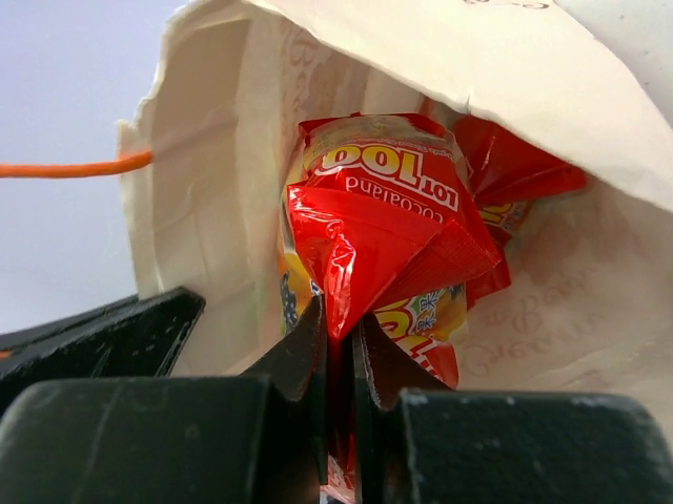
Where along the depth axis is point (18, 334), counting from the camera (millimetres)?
Approximately 156 millimetres.

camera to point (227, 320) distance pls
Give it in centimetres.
Around 18.4 centimetres.

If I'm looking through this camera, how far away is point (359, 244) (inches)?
4.5 inches.

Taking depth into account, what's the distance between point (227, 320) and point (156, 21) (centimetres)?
They're about 49.4 centimetres apart.

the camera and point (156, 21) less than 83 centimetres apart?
yes

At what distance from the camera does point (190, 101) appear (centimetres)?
13.6 centimetres or so.

